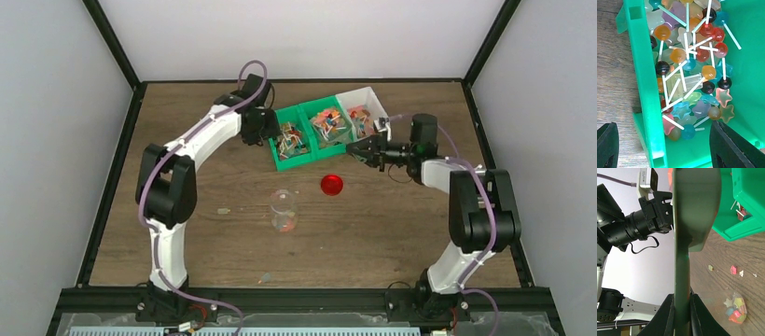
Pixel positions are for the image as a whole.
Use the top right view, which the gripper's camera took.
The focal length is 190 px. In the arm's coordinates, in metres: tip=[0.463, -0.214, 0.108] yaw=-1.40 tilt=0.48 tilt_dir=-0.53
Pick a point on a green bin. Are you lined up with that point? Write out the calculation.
Green bin: pixel (759, 41)
Spot straight below the gripper: (655, 121)
Error right in the picture ~ 0.098 m
Error up in the picture ~ 0.047 m
Picture right, in the arm's axes = (cos(yaw), sin(yaw)) = (cos(-1.40), sin(-1.40)) = (0.170, -0.985)
Picture up, in the arm's axes = (-sin(yaw), cos(yaw)) = (0.985, 0.170)
Move = error right * picture right + error up * picture up = 0.098 * (0.170, -0.985) + 0.047 * (0.985, 0.170) = (0.063, -0.089) m
New position = tip + move = (0.463, -0.214) + (0.063, -0.089) = (0.526, -0.303) m
Length of the move = sqrt(0.063**2 + (-0.089)**2) = 0.109 m
Lined up (within 0.02 m)? 0.109 >= 0.02, so no
